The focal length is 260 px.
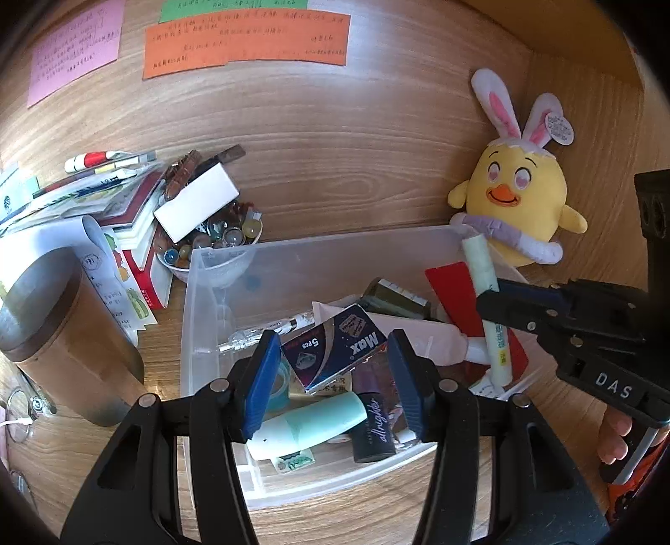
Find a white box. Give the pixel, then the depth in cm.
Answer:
(197, 206), 18.6 cm

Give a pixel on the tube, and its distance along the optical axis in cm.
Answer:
(482, 268), 13.2 cm

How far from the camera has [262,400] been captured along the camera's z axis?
0.08 m

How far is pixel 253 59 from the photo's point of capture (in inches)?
6.90

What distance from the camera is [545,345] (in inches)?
3.66

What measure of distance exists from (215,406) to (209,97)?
0.848 ft

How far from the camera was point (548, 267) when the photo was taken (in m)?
0.32

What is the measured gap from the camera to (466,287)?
0.736 ft

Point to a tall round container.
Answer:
[55, 327]

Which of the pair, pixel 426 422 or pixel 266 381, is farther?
pixel 266 381

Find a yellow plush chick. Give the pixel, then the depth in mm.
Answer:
(519, 201), 245 mm

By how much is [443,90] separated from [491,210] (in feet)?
0.55

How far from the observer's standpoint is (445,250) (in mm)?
248

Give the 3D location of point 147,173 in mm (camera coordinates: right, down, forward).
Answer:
(-154, -81, 159)

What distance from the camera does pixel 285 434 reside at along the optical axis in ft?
0.39

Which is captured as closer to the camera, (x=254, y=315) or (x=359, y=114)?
(x=254, y=315)

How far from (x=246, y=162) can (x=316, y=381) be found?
231 millimetres

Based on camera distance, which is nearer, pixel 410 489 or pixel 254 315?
pixel 410 489

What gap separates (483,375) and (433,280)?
0.327 feet

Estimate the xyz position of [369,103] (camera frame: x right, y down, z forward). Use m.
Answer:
(0.038, -0.189, 0.244)

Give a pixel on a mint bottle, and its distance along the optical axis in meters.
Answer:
(318, 419), 0.127 meters

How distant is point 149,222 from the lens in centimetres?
17.5

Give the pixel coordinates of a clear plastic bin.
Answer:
(197,302)
